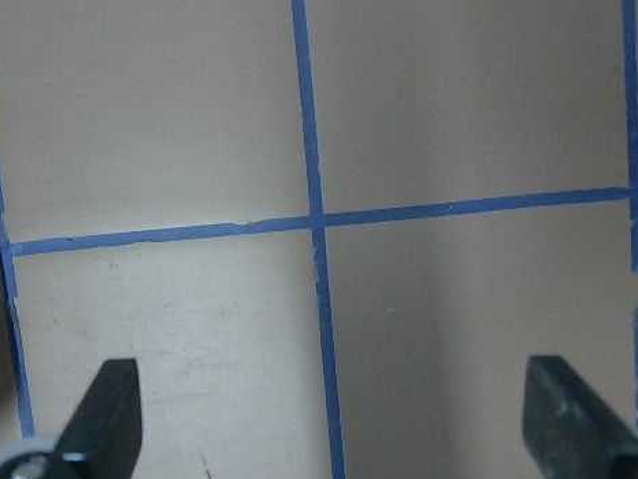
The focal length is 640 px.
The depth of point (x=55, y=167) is 468 mm.
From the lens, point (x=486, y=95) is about 476 mm away.
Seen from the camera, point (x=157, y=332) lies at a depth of 488 mm.
